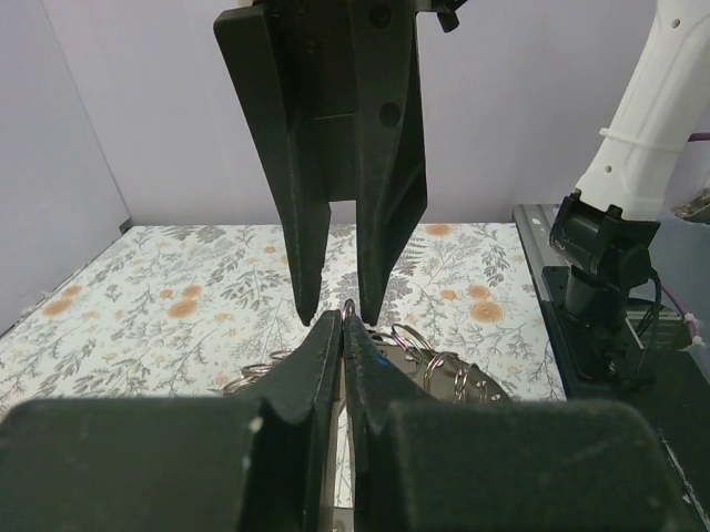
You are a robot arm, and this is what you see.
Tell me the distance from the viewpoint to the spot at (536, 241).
0.657 meters
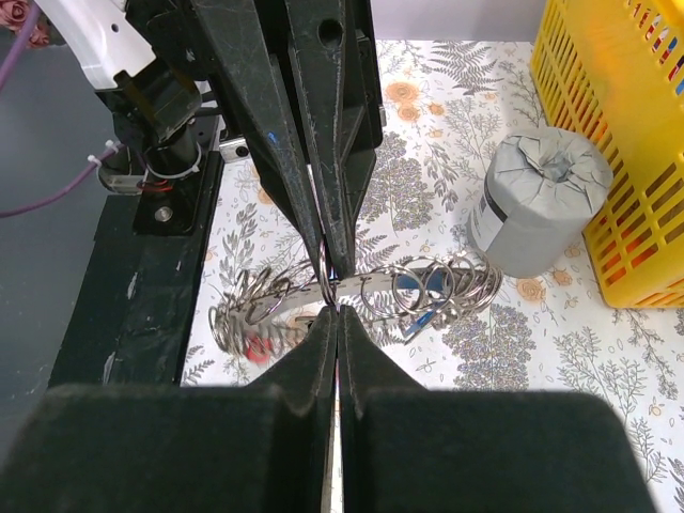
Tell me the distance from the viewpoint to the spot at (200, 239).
0.472 meters
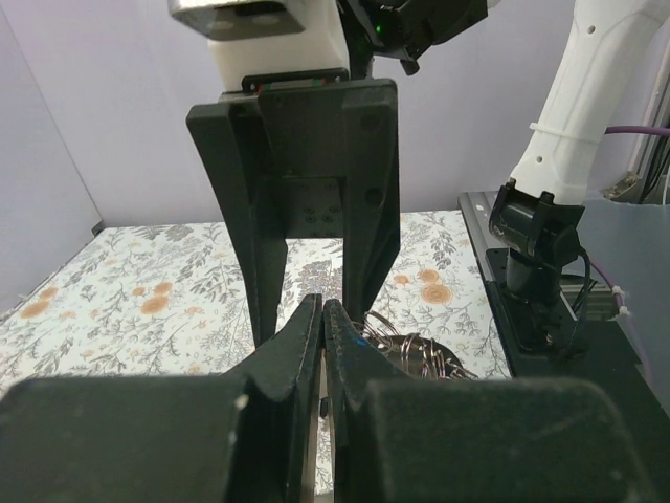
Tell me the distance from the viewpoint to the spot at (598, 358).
0.429 meters
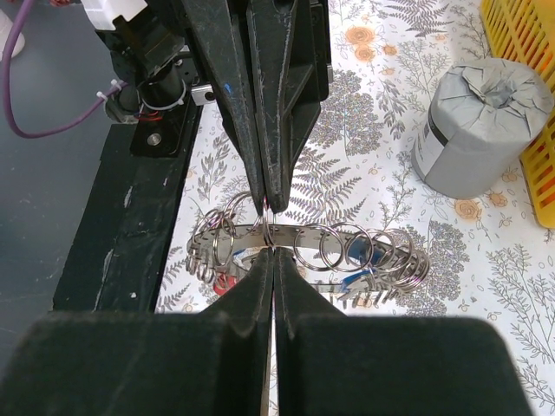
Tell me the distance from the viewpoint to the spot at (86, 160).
0.476 meters
